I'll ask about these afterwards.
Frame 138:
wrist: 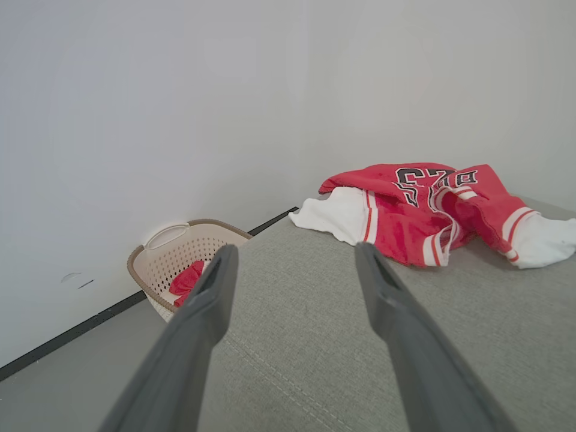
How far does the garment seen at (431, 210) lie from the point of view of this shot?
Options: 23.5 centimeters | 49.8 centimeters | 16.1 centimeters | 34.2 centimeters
34.2 centimeters
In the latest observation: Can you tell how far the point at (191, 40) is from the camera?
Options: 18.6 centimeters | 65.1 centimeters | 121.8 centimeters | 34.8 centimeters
65.1 centimeters
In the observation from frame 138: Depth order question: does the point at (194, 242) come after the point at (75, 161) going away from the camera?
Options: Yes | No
Yes
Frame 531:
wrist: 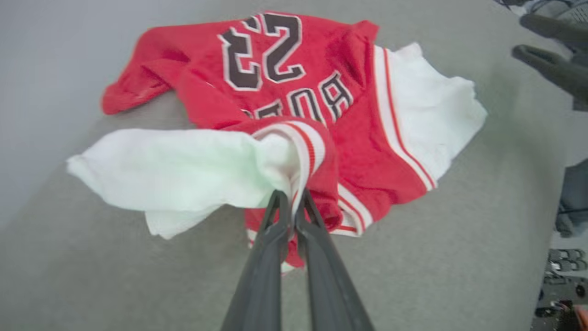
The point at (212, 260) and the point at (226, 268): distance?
1.4 centimeters
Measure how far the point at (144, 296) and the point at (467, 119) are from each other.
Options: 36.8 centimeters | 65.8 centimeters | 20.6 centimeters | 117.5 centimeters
36.8 centimeters
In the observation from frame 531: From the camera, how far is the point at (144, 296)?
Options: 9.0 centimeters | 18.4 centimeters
18.4 centimeters
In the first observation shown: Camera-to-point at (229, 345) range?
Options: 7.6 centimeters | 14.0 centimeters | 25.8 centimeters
25.8 centimeters
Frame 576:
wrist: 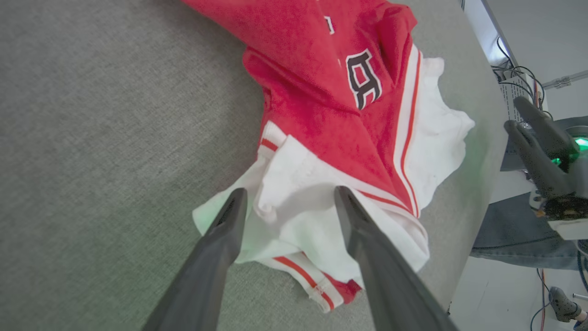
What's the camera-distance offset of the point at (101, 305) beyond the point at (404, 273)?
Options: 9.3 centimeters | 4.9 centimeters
4.9 centimeters
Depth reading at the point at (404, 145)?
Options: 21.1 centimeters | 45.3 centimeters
21.1 centimeters
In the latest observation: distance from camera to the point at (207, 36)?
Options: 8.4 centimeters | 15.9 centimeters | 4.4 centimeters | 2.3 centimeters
15.9 centimeters
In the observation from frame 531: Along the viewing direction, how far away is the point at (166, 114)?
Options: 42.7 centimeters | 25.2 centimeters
25.2 centimeters
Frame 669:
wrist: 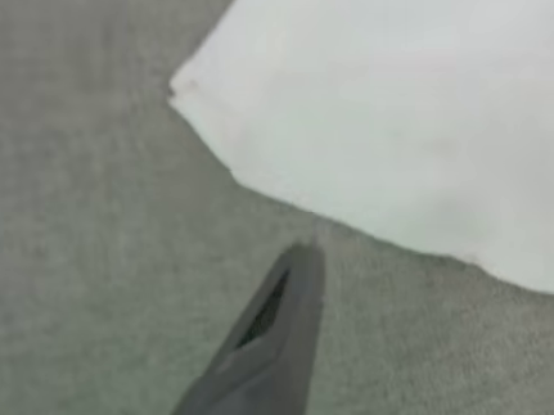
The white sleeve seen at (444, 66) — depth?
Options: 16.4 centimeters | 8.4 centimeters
16.4 centimeters
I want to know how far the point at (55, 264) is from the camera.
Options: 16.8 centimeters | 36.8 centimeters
16.8 centimeters
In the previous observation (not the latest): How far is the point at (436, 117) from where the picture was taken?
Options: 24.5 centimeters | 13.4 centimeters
24.5 centimeters
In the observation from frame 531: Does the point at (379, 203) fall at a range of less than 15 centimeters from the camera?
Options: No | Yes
No
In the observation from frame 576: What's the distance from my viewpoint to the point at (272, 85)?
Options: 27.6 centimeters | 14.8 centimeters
14.8 centimeters
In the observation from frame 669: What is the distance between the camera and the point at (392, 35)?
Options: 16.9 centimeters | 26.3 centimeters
16.9 centimeters
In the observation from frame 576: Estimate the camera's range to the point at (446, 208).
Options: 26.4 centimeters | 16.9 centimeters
26.4 centimeters
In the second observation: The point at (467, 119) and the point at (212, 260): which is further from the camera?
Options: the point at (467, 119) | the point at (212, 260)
the point at (467, 119)
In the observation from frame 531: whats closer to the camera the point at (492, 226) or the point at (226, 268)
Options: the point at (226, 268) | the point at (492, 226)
the point at (226, 268)
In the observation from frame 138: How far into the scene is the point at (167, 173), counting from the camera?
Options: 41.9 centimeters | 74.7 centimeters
74.7 centimeters
